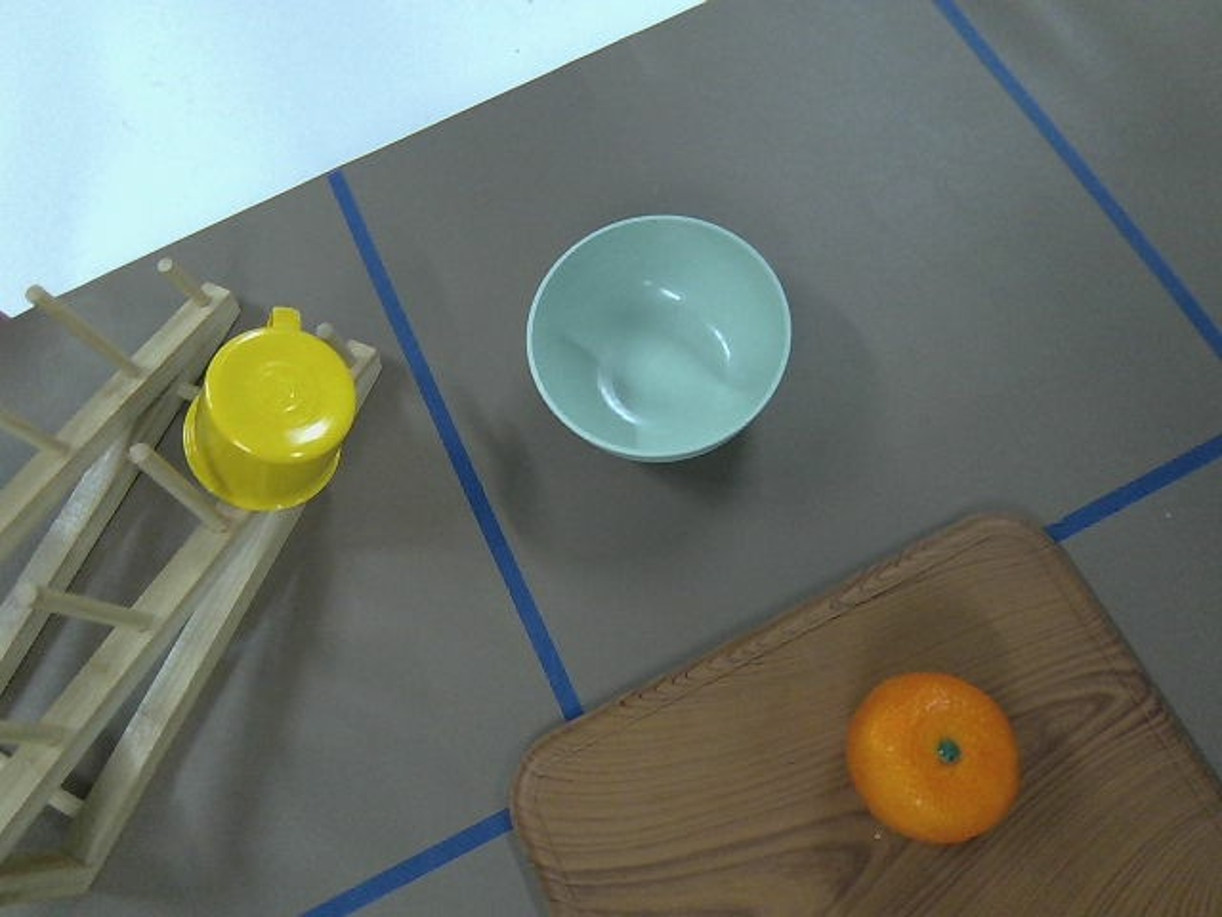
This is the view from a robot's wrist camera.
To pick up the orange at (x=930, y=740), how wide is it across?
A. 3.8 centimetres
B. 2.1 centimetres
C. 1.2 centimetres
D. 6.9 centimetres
D.
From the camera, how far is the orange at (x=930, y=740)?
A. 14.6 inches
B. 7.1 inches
A.
